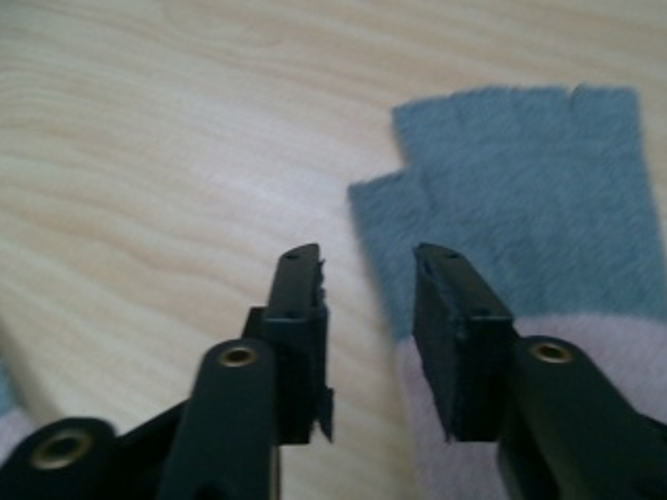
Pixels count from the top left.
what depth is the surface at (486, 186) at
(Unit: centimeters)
17.1 centimeters.
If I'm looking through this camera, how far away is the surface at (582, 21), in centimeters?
20.7 centimeters.
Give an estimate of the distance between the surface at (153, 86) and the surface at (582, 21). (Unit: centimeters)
20.6 centimeters.
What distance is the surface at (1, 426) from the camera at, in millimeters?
153 millimeters.
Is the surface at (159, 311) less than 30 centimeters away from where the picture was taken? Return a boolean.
True
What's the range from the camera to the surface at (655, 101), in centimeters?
18.5 centimeters.
